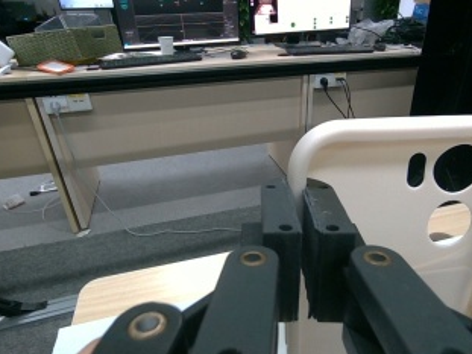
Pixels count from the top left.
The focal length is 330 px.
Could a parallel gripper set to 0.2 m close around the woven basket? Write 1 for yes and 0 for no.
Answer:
1
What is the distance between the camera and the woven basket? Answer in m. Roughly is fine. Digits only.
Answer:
1.3
